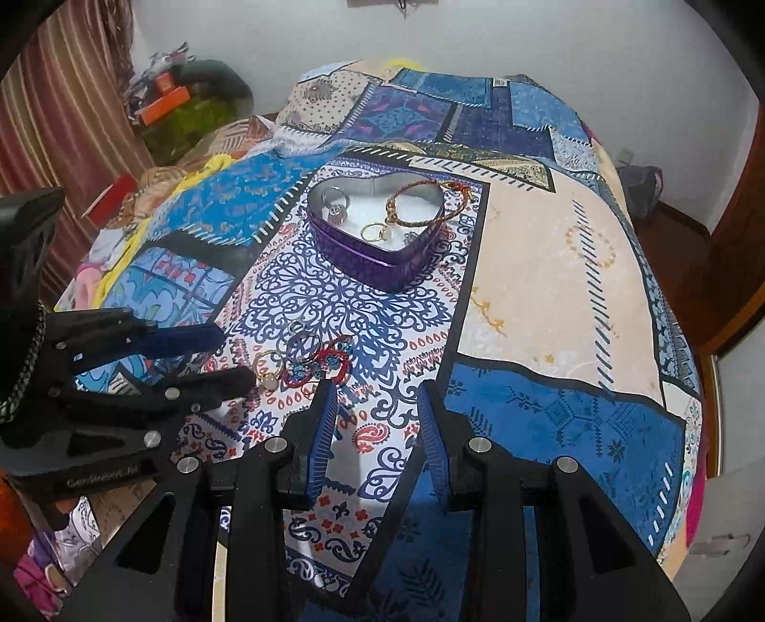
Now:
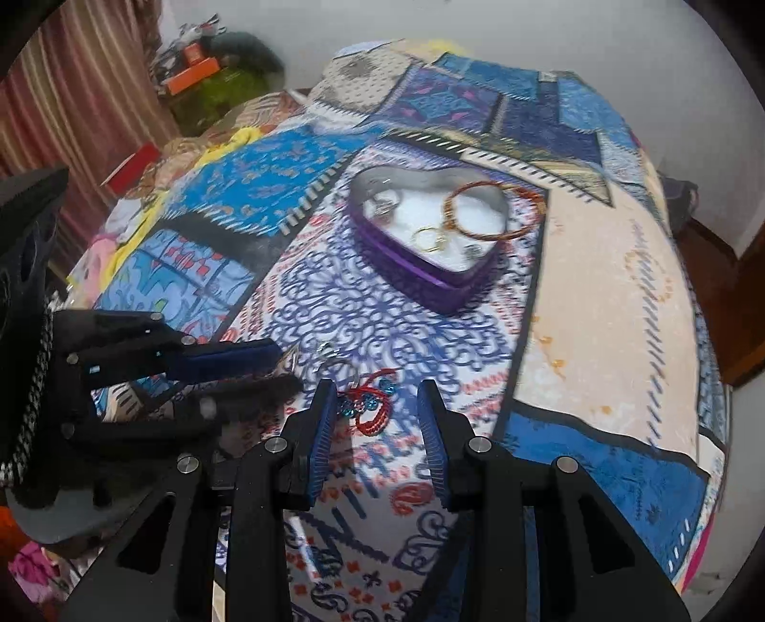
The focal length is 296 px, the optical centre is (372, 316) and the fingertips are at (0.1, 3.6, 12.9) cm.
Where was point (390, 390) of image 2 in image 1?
[348, 352]
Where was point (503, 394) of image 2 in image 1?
[444, 349]
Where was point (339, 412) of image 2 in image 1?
[308, 374]
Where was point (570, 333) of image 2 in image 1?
[509, 298]
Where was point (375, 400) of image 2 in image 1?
[336, 361]
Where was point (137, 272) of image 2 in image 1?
[131, 285]
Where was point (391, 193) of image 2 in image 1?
[343, 198]
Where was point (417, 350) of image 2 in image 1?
[368, 320]
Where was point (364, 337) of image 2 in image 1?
[325, 314]
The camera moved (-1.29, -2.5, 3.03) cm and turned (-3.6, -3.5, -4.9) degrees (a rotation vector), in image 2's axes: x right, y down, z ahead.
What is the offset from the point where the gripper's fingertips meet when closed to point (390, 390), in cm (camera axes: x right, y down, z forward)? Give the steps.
Match in image 1: (348, 352)
Lens distortion: small
Corrected for the turn = (348, 352) rotated by (3.6, 3.5, 4.9) degrees = (364, 332)
Shift in y = 332 − 390 = -58 px
Pixels from centre = 332 − 316 = 16 px
Depth = (focal length × move down − pixels from centre × move ahead) ÷ shift = (296 × (-2.5) − 16 × 3.03) ÷ (-58) = (-740 − 48.48) ÷ (-58) = -788.48 ÷ (-58) = 13.6 cm
Right of the camera = (x − centre x) × depth ÷ focal length = (390 − 372) × 13.6 ÷ 296 = 0.8 cm
Down from the camera = (y − centre y) × depth ÷ focal length = (390 − 316) × 13.6 ÷ 296 = 3.4 cm
Offset = (right, down, depth) − fingertips = (0.8, 3.4, 13.6) − (0.1, 3.6, 12.9) = (0.7, -0.2, 0.7) cm
If I closed now, would that point be between the fingertips? maybe
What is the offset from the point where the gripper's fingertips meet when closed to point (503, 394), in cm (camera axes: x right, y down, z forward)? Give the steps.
Match in image 1: (444, 349)
Lens distortion: too large to triangulate
Estimated depth ≈ 12.6 cm
Right of the camera ≈ 6.1 cm
Down from the camera ≈ 3.7 cm
Offset = (right, down, depth) − fingertips = (6.1, 3.7, 12.6) − (0.1, 3.6, 12.9) = (6.0, 0.1, -0.3) cm
If I closed now, would that point be between the fingertips? no
